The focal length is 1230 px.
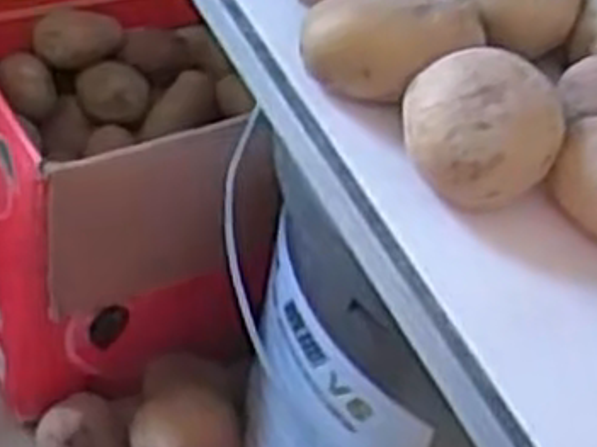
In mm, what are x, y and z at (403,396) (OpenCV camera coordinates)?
(49, 82, 602)

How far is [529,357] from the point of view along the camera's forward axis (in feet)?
1.463

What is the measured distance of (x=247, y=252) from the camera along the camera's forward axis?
0.707m

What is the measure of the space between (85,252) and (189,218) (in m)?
0.065

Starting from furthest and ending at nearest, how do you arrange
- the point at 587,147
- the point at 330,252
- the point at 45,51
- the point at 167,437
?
1. the point at 45,51
2. the point at 167,437
3. the point at 330,252
4. the point at 587,147

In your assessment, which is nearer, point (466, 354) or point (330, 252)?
point (466, 354)

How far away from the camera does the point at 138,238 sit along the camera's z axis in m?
0.703

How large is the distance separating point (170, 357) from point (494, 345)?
1.447ft

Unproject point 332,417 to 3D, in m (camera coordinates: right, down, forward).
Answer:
(0.017, 0.100, 0.647)

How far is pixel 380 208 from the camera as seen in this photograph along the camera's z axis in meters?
0.476

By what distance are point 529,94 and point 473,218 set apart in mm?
51

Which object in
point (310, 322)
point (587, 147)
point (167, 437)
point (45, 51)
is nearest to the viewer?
point (587, 147)

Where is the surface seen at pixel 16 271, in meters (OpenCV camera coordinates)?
(-0.174, 0.030, 0.752)

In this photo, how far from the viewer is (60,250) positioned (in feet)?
2.308

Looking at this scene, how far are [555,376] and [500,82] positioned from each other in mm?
109

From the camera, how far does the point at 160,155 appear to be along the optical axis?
67.2cm

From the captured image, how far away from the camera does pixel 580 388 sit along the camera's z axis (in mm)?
442

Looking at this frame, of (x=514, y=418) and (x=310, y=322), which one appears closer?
(x=514, y=418)

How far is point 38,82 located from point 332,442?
37.7 centimetres

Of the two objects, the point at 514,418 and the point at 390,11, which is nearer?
the point at 514,418

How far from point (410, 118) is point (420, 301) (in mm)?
72

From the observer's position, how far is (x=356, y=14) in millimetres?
500

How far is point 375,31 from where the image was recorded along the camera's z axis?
49.8 cm
